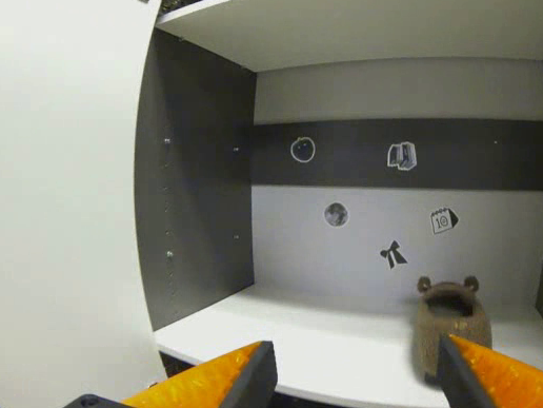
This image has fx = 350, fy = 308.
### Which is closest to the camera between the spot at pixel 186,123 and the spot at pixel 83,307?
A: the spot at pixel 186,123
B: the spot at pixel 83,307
B

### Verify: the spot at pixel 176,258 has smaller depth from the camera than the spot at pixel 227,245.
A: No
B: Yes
B

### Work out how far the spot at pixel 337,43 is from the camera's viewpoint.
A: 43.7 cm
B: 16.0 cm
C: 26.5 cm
A

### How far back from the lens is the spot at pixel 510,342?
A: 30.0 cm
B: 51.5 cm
A

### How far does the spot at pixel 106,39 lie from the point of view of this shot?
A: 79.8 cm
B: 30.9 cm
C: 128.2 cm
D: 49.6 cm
B

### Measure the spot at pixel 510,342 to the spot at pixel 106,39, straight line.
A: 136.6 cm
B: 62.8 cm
B

